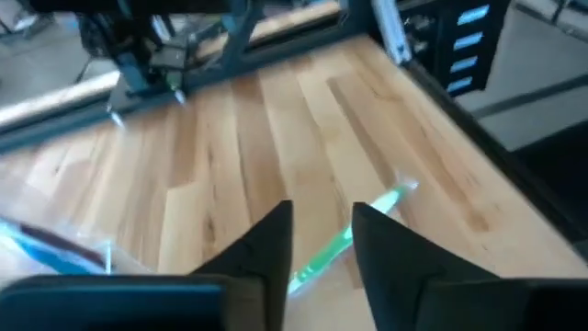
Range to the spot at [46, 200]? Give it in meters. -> 0.381
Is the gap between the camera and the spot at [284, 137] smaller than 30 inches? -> Yes.
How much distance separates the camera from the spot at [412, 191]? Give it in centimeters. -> 26.4
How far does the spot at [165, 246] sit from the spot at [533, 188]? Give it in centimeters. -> 32.8
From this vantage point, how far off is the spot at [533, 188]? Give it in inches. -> 9.3
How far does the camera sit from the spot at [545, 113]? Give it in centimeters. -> 136.6
